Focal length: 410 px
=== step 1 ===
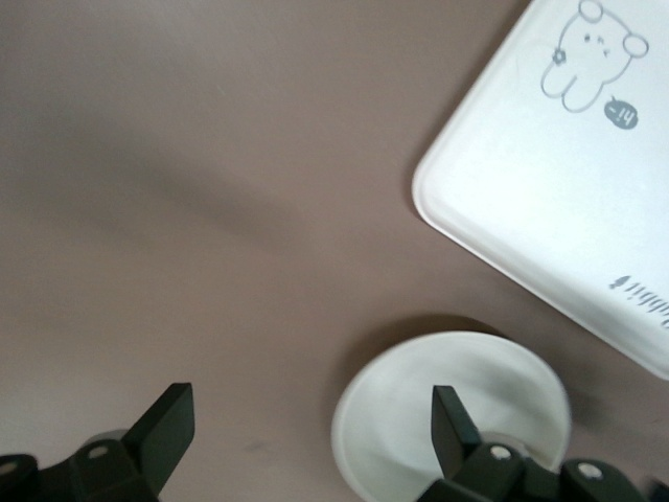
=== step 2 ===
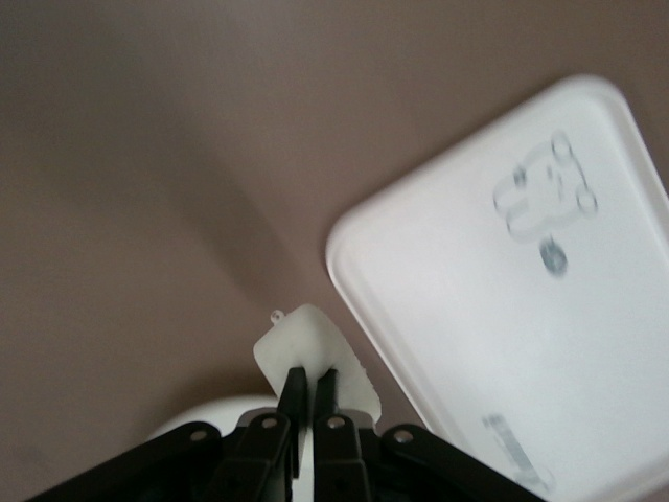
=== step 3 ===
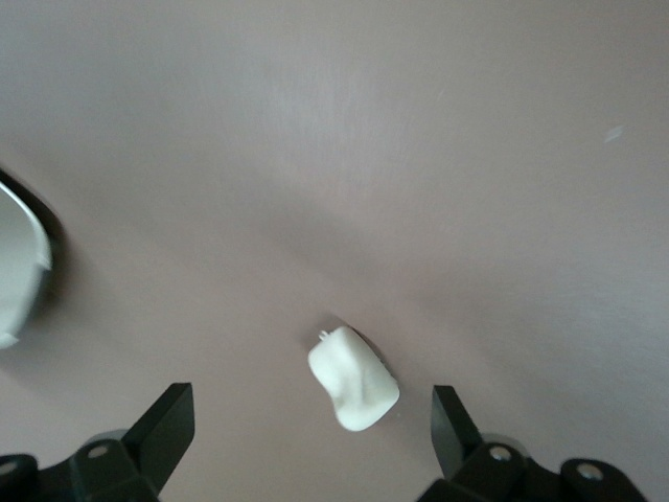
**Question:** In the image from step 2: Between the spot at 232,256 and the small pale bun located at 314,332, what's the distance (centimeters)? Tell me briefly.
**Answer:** Approximately 13.5 cm.

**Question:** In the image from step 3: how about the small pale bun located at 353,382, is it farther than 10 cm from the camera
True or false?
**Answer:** true

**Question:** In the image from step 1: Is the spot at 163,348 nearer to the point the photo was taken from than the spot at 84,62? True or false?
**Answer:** false

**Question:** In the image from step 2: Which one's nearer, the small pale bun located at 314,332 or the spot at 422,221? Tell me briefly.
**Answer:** the small pale bun located at 314,332

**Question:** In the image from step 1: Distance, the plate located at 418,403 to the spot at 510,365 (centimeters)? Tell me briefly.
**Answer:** Close to 8.7 cm.

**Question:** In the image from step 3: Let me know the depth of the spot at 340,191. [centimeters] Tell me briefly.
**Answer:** Depth: 27.4 cm.

